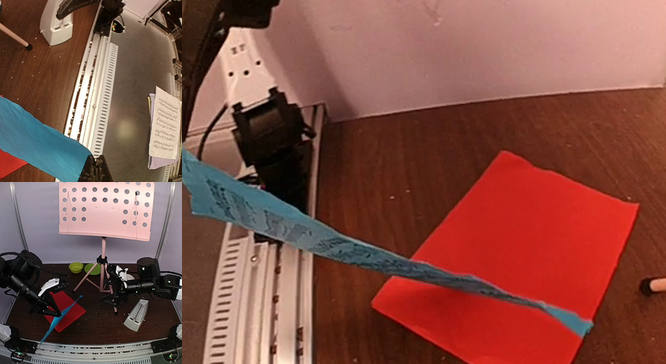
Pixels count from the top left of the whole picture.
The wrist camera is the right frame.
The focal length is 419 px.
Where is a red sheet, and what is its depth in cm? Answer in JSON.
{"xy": [518, 265], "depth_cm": 46.3}
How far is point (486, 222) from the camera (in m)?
0.508
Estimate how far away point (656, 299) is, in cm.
42.8
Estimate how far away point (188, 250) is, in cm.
46.6
